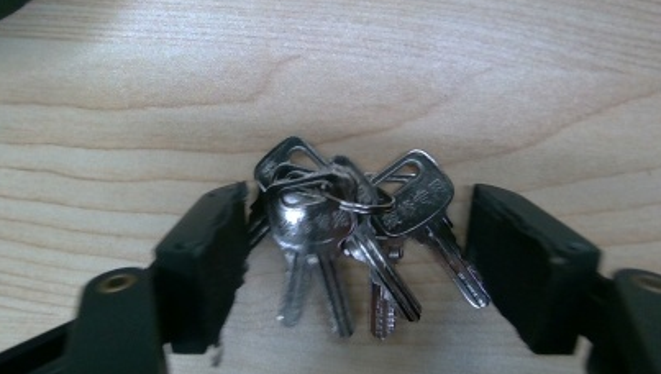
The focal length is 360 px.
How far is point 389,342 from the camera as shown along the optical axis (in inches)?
4.34

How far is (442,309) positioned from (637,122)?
0.247 ft

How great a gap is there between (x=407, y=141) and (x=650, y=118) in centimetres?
6.6

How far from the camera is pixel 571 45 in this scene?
95 mm

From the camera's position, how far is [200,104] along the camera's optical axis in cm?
10.2

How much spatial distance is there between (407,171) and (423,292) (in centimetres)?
3.8

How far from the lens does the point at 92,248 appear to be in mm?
110

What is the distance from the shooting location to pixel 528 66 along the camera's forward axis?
0.317ft

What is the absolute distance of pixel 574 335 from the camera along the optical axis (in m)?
0.068

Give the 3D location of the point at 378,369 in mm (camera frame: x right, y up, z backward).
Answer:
(15, -58, -112)

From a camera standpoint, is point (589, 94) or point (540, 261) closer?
point (540, 261)

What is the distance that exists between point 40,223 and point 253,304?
0.071m

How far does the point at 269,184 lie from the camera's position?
0.318ft

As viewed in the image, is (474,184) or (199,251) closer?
(199,251)

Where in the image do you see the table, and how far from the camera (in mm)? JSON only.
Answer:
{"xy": [474, 82], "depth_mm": 98}

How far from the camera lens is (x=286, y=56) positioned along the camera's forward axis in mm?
99

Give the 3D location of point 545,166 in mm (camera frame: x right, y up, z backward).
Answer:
(61, 6, -100)
